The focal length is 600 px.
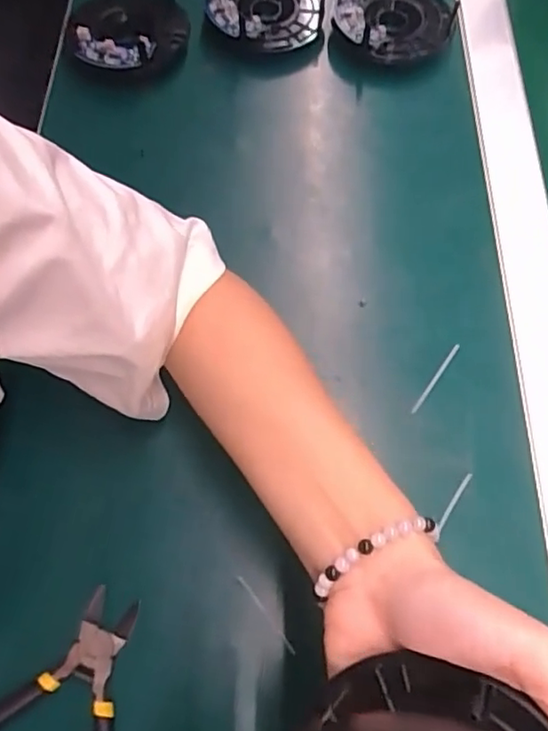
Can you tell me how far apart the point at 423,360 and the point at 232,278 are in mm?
141

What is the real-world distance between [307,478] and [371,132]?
0.30 m

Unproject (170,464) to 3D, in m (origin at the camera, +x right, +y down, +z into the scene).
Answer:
(-0.060, 0.057, 0.348)

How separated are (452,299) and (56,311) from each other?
257 millimetres

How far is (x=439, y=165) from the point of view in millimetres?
427

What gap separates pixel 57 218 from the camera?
223 millimetres

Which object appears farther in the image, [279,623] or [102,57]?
[102,57]

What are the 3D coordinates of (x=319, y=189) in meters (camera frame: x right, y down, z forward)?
(0.034, -0.130, 0.439)

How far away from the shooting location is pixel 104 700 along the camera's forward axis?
30.9 centimetres

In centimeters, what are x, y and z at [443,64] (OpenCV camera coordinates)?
(13.7, -24.3, 47.5)

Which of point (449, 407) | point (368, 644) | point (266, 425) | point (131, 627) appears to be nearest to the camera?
point (368, 644)

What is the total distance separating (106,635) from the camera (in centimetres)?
32.0

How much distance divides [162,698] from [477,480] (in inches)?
8.17

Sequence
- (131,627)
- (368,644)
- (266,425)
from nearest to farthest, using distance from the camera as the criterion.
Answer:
(368,644), (266,425), (131,627)

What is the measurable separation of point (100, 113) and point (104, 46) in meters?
0.05

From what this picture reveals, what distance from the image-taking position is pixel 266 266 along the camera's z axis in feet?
1.36

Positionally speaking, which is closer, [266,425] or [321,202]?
[266,425]

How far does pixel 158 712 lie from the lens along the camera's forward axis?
0.31m

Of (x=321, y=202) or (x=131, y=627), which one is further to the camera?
(x=321, y=202)

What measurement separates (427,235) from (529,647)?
287mm

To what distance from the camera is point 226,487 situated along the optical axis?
1.141 ft

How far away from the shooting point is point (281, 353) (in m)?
0.30

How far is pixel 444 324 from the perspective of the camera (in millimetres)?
396
